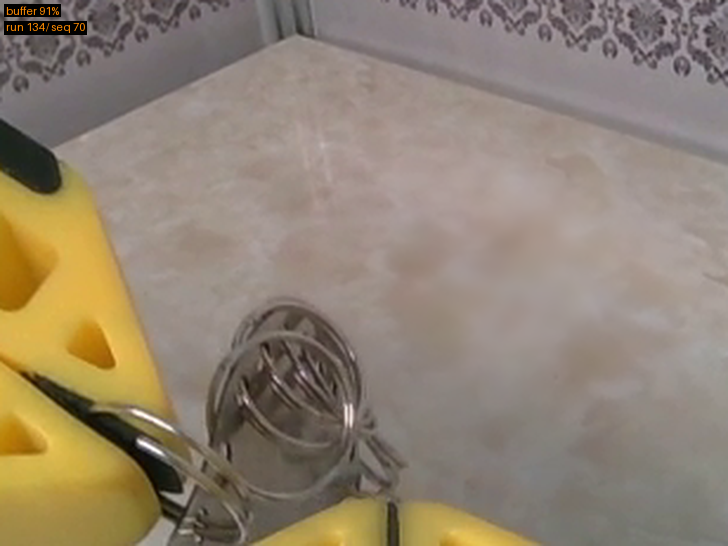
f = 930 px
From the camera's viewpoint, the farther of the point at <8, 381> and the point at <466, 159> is the point at <466, 159>.
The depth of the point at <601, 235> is 22.2 inches.
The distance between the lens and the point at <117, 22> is 32.0 inches.
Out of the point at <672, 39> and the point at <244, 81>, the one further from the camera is the point at <244, 81>.
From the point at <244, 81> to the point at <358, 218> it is 10.3 inches.
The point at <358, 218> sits 24.2 inches from the camera.
